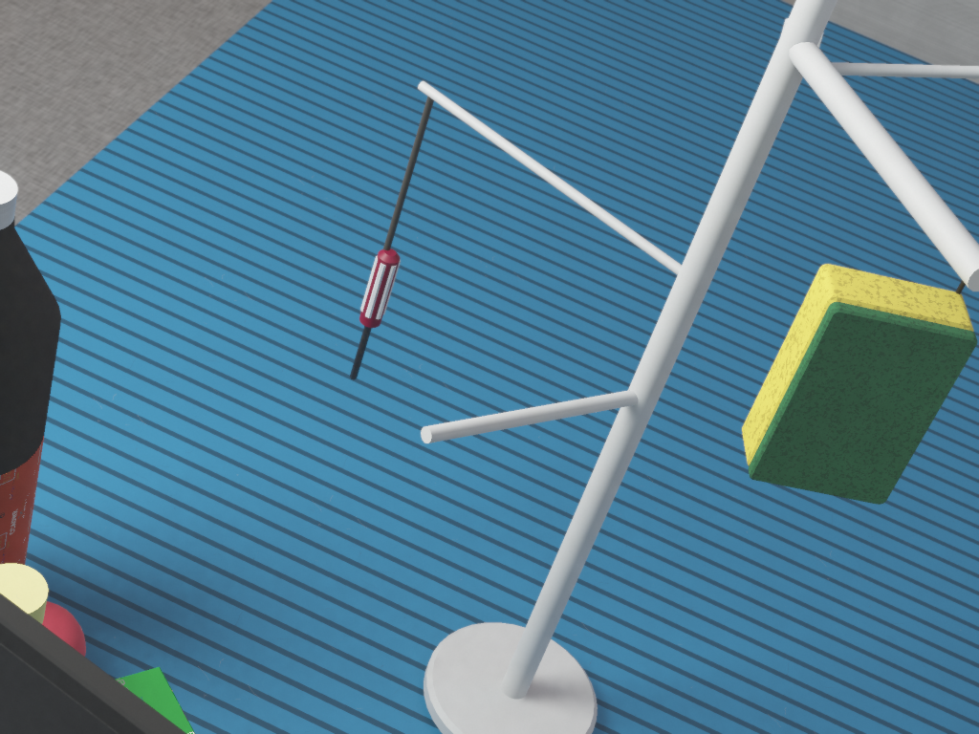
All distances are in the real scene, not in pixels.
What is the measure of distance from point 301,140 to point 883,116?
65.7 cm

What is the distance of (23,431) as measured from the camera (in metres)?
0.900

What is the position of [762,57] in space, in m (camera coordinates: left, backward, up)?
(-0.287, -1.839, 0.325)

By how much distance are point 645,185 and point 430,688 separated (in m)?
0.658

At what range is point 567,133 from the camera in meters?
1.619

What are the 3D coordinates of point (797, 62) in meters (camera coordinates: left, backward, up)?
(-0.137, -0.778, 0.135)

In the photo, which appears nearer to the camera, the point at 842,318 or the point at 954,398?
the point at 842,318

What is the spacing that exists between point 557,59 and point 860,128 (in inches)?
39.68

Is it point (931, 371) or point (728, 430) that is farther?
point (728, 430)

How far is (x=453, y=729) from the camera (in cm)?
104.6

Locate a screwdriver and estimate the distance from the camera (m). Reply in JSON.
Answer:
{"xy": [376, 299], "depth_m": 1.007}

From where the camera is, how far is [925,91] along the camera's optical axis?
1.884m

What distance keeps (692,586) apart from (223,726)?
1.175 feet

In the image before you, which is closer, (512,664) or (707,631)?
(512,664)

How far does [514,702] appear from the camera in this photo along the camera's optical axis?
3.518 ft

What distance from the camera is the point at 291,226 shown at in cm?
139.7

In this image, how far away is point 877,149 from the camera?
2.373 feet

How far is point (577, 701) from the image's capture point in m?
1.087
